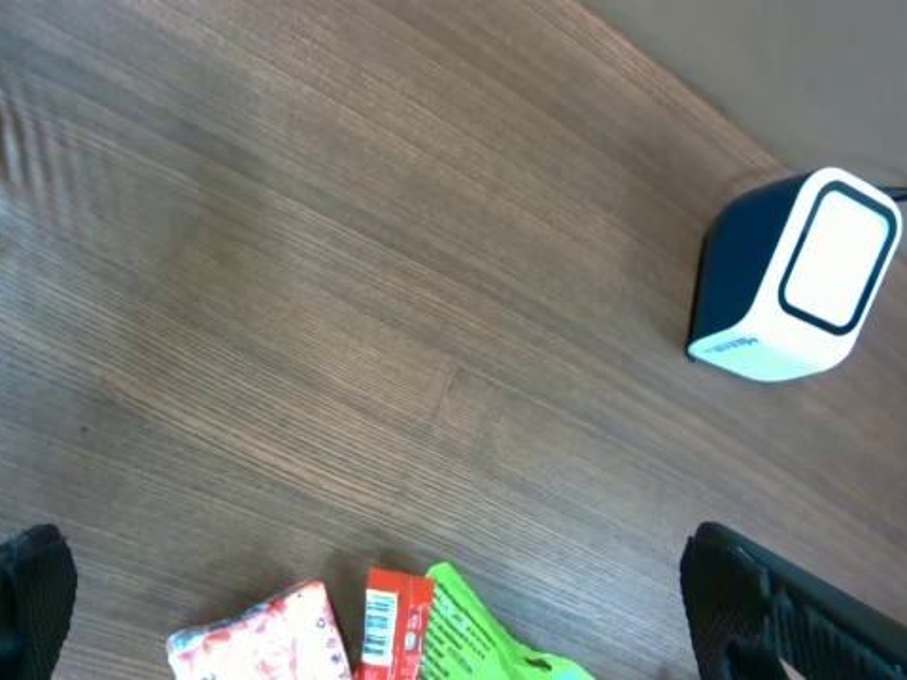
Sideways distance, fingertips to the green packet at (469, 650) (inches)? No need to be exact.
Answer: right: 2 in
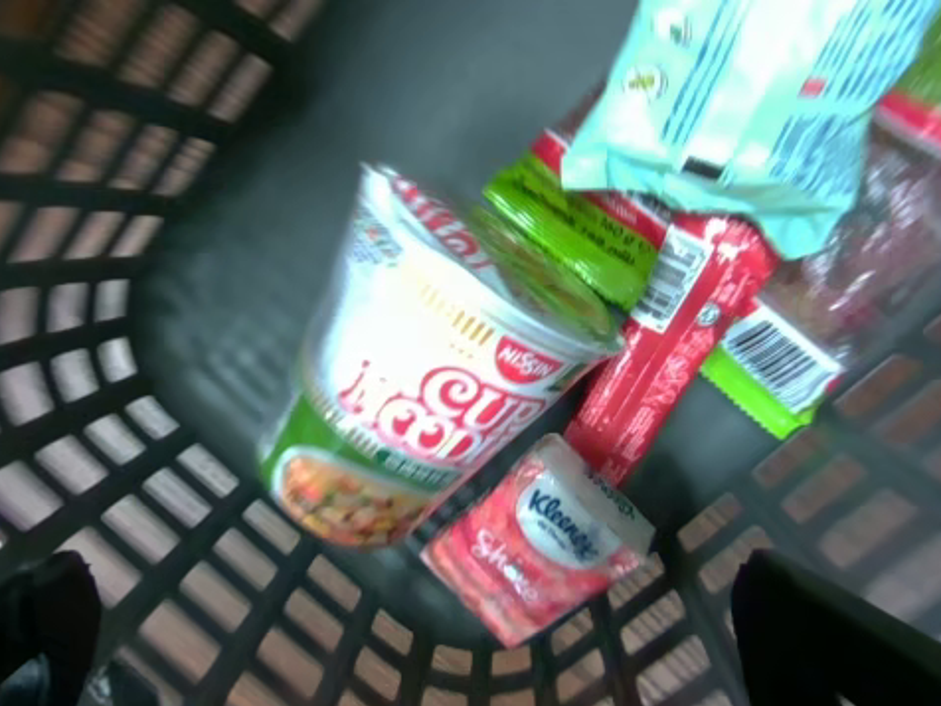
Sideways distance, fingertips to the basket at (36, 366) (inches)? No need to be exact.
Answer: left: 6 in
